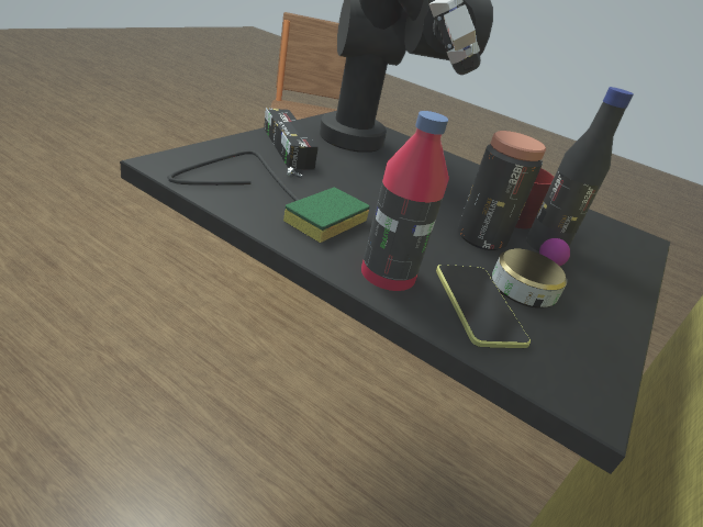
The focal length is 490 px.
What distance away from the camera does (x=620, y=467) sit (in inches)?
30.65

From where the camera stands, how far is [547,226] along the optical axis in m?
0.691

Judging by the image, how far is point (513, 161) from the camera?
24.01 inches

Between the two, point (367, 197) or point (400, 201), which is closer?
point (400, 201)

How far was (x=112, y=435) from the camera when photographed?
1.271 meters

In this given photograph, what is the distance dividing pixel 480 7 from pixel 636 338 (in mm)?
517

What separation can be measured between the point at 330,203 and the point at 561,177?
317 mm

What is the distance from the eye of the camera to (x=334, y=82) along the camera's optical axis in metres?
2.359

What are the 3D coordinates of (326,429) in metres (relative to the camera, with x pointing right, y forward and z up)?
(-0.072, 1.412, -0.483)

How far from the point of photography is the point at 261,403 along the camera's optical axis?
56.88 inches

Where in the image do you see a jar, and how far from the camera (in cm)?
(501,189), 63.0 cm

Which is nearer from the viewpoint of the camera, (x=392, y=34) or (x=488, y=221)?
(x=488, y=221)

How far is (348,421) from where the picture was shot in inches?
57.18

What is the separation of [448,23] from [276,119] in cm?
42.2

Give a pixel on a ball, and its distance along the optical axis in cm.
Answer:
[556, 250], 65.5 cm

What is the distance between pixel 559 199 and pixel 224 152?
0.515m

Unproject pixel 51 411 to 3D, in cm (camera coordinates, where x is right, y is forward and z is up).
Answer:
(-80.0, 129.4, -39.3)

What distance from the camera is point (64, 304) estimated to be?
5.319 feet

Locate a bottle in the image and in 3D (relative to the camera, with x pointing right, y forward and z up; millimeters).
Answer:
(408, 206), at (58, 501, 58)

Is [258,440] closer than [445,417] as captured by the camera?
Yes

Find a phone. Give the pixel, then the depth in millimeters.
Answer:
(481, 307), 552 millimeters
